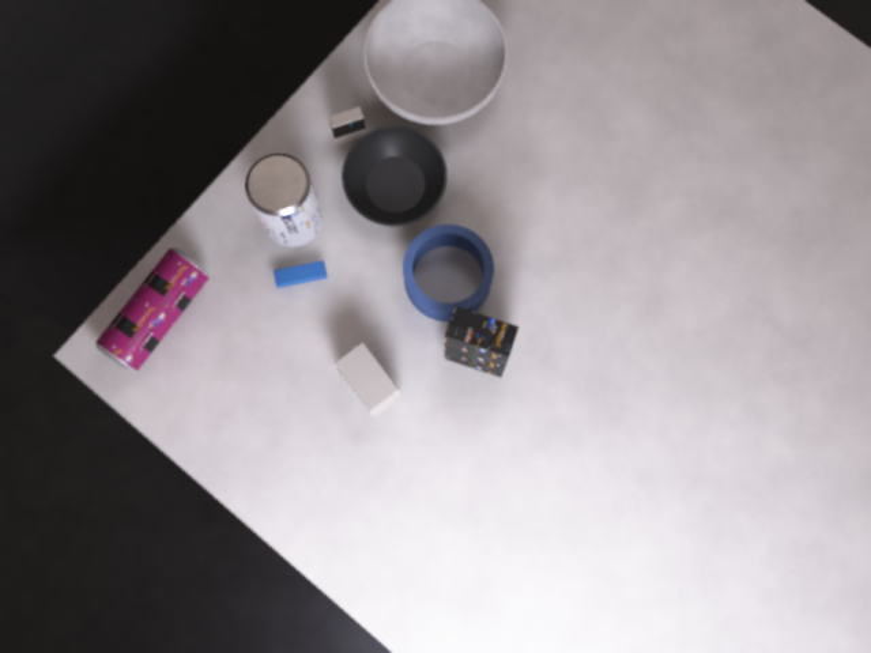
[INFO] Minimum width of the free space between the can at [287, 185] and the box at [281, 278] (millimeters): 23
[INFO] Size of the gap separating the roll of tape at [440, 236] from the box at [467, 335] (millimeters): 11
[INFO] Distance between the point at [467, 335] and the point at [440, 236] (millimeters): 157
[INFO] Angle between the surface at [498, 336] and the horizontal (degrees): 0
